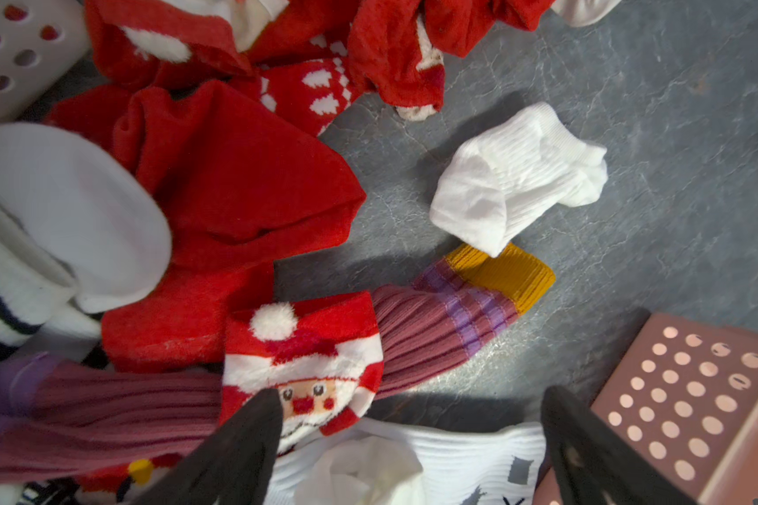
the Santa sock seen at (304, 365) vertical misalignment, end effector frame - down by 38 millimeters
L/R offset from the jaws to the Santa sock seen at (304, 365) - left by 53 millimeters
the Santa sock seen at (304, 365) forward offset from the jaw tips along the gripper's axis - 48 millimeters
